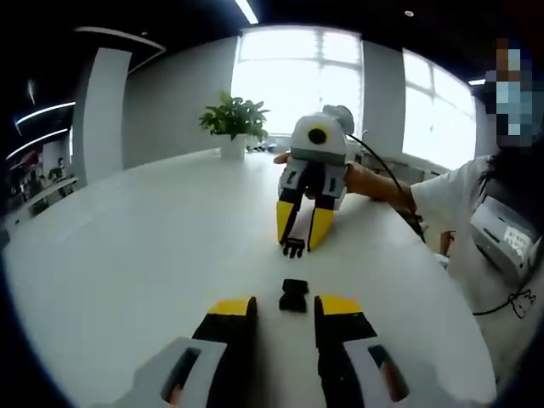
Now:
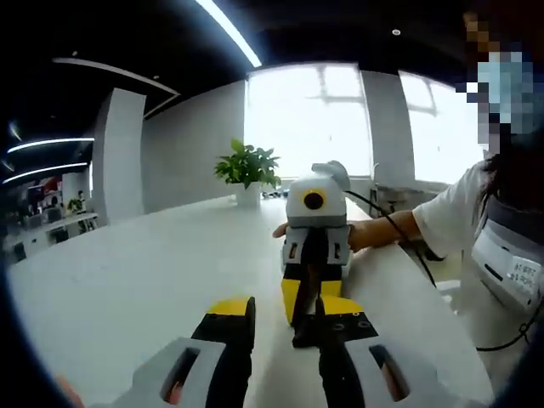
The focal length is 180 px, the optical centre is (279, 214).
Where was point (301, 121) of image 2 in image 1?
[292, 80]
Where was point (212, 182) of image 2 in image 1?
[195, 137]
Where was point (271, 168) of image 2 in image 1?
[259, 121]
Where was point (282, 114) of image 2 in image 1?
[273, 72]
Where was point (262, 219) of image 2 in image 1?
[246, 172]
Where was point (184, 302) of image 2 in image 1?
[168, 258]
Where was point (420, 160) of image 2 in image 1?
[410, 135]
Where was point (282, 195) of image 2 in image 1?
[266, 149]
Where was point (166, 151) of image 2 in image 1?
[148, 107]
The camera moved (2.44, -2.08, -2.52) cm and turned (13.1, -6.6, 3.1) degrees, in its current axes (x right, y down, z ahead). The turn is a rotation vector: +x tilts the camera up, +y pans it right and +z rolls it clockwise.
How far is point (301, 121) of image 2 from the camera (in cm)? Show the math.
Same point in image 1: (292, 80)
Lens distortion: too large to triangulate
Depth ≈ 221.3 cm
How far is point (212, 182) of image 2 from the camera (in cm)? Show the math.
Same point in image 1: (195, 137)
Lens distortion: too large to triangulate
Depth ≈ 253.5 cm
